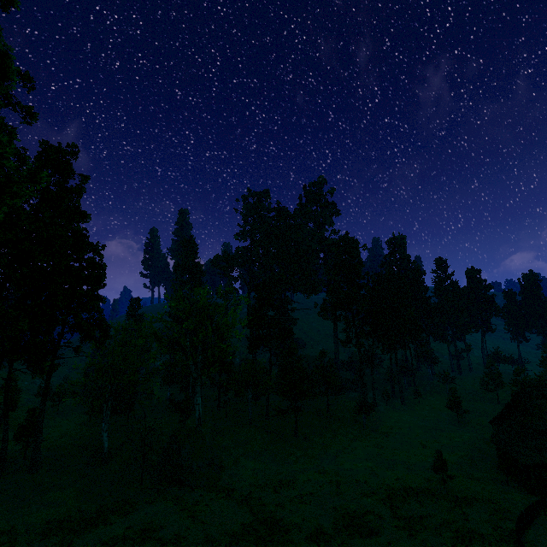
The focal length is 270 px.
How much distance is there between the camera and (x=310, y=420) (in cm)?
4838

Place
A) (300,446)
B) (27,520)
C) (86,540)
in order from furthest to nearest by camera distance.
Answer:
(300,446), (27,520), (86,540)

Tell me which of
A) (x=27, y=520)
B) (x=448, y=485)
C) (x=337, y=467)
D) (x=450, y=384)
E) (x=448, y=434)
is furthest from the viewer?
(x=450, y=384)

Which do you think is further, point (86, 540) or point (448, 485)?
point (448, 485)

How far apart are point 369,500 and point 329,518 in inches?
204

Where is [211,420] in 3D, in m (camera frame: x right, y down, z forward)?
(-10.61, 25.09, 46.81)

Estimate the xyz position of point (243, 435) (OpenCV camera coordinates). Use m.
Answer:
(-4.56, 24.32, 41.06)

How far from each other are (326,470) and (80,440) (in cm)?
3674

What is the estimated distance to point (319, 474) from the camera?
108 feet

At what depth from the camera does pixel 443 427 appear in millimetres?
46031

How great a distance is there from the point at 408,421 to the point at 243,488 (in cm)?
3475

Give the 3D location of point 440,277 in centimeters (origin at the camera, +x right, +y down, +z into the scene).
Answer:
(4796, 110, 7850)

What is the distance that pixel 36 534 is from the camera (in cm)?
2344

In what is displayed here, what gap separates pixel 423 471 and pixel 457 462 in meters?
5.51

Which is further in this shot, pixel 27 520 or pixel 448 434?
pixel 448 434

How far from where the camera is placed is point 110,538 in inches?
858

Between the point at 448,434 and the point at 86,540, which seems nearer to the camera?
the point at 86,540

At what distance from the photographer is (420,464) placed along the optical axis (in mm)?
34531

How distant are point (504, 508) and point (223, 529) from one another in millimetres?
25737

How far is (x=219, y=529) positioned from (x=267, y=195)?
69.7m

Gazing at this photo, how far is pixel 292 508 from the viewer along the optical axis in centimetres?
2631

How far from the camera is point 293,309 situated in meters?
70.4

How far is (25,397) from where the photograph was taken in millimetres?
66750
